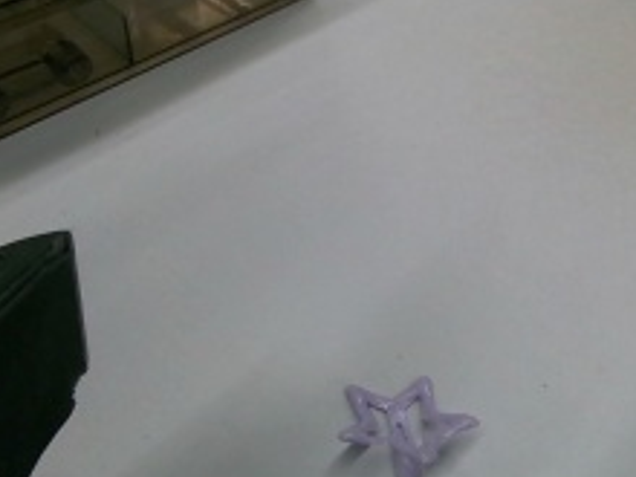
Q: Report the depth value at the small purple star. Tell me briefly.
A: Roughly 14.1 cm from the viewpoint.
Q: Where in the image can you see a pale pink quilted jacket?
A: The camera can't see the pale pink quilted jacket from here.
